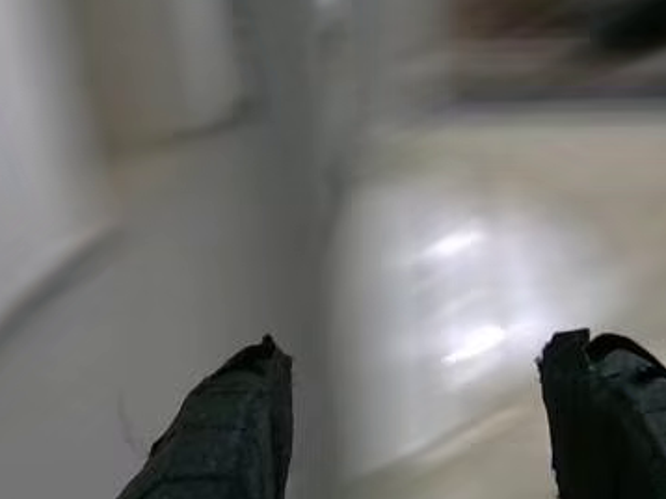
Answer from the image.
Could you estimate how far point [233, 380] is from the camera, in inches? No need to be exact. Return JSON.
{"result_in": 3}
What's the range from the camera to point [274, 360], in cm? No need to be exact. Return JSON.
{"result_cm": 10}
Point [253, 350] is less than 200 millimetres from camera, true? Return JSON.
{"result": true}
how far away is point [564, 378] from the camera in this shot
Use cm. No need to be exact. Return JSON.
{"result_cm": 9}
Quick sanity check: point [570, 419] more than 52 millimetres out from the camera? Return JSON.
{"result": true}
